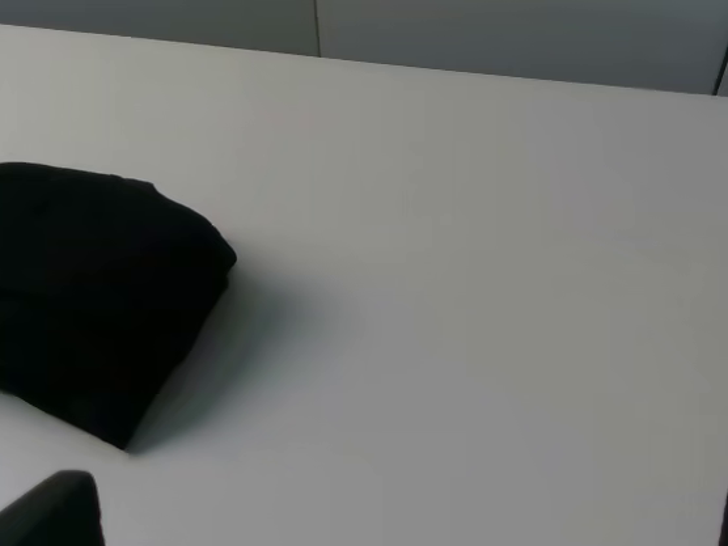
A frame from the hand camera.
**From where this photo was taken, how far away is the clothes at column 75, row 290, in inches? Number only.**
16.6

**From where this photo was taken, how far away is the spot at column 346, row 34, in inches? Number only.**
30.6

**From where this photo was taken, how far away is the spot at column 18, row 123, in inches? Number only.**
24.7

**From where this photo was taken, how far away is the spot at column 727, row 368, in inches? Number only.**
17.4

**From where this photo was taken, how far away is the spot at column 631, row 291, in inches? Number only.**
19.1

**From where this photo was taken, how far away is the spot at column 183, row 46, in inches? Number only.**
27.6

